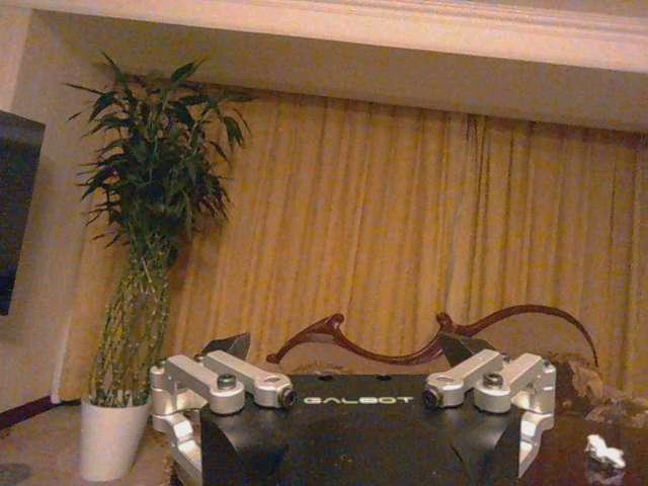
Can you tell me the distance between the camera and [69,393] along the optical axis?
261.1 cm

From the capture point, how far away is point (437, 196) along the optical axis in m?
2.69

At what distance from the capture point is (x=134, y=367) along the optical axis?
6.840ft

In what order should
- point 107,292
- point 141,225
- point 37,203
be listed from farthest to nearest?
point 107,292, point 37,203, point 141,225

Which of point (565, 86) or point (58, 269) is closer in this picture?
point (565, 86)

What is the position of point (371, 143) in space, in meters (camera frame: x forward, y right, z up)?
(2.758, 0.313, 0.726)

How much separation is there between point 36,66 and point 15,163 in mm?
678

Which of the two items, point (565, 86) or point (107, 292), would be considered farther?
point (107, 292)

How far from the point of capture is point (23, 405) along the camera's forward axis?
7.763 ft

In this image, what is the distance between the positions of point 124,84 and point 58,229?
3.452 feet

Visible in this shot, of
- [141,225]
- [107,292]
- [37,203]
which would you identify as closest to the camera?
[141,225]

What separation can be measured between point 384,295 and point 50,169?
86.78 inches

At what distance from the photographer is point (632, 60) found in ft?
6.39

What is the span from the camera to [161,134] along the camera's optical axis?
219.4 cm

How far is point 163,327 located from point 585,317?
261.9cm

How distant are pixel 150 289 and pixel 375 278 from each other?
138.3cm

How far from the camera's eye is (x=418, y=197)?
270.1cm

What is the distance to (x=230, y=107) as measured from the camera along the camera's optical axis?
2.78 meters

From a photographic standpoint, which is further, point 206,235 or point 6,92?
point 206,235

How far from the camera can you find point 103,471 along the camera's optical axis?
185.5 cm

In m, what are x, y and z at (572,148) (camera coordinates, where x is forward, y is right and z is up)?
(2.733, 1.707, 0.690)

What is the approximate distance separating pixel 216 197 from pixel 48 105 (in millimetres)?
1101

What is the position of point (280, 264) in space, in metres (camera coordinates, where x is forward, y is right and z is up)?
(2.690, -0.302, -0.113)
